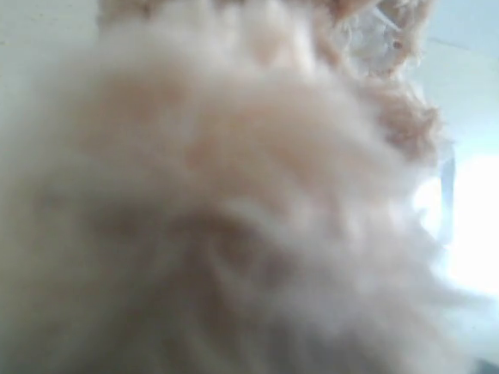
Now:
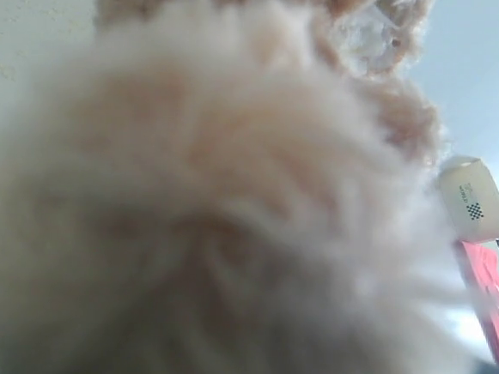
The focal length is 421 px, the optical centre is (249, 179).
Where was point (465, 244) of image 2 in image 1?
out of view
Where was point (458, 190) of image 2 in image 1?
out of view
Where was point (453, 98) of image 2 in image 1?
out of view
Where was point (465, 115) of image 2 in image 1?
out of view
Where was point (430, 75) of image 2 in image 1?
out of view
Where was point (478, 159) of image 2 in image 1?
out of view
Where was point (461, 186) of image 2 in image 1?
out of view
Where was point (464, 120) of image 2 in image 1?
out of view
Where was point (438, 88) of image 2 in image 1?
out of view
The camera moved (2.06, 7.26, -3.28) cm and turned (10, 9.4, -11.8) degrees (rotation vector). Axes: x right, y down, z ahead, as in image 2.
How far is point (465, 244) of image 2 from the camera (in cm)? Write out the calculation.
Same point in image 1: out of view, so can't triangulate
Depth by eye ~ 129.1 cm
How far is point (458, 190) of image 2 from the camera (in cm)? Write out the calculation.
Same point in image 1: out of view, so can't triangulate
Depth by eye ~ 129.2 cm
